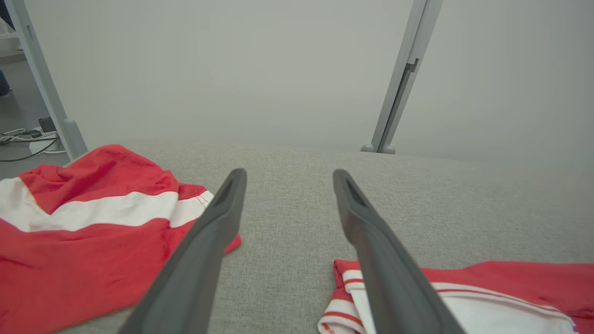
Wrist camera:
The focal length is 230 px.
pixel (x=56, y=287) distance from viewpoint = 6.3 inches
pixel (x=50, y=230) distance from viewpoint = 7.5 inches
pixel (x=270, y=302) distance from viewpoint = 7.1 inches
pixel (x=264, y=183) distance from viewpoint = 12.0 inches
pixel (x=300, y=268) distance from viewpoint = 8.0 inches
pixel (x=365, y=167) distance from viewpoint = 14.5 inches
